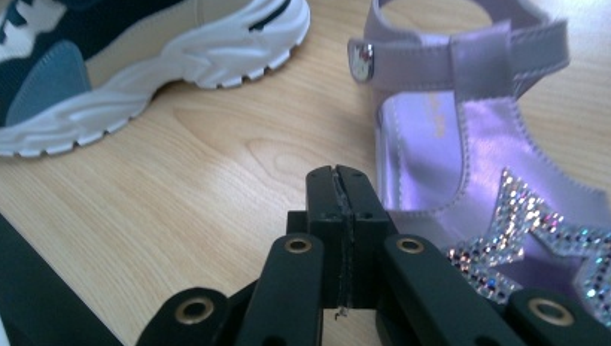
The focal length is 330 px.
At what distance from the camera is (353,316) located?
0.116 m

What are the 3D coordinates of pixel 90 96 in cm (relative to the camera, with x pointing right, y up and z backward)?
(-11.9, 4.3, -17.9)

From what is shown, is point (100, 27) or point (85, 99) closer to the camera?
point (100, 27)

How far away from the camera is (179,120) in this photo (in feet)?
0.625

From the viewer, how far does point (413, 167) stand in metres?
0.139

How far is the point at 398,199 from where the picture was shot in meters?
0.133

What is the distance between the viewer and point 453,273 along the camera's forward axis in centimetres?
6.1

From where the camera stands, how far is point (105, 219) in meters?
0.164

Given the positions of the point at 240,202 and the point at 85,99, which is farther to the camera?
the point at 85,99

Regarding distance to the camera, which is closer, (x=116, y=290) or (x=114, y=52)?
(x=116, y=290)

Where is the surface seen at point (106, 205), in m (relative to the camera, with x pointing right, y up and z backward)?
(-0.104, -0.017, -0.168)

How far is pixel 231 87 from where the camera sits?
197 millimetres

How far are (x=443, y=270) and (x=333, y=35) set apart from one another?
0.595 ft

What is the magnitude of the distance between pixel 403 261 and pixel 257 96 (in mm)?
148

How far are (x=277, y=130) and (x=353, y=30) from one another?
0.088 meters

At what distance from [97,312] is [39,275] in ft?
0.137

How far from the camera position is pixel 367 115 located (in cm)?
17.0

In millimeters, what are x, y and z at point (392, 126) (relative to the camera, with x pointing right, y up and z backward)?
(40, 22, -149)

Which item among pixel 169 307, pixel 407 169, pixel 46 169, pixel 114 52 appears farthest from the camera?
pixel 46 169

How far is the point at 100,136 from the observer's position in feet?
0.630

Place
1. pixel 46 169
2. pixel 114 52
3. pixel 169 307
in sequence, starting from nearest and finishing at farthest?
pixel 169 307
pixel 114 52
pixel 46 169

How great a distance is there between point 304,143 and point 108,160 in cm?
11.4

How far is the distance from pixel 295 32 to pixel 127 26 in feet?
0.287
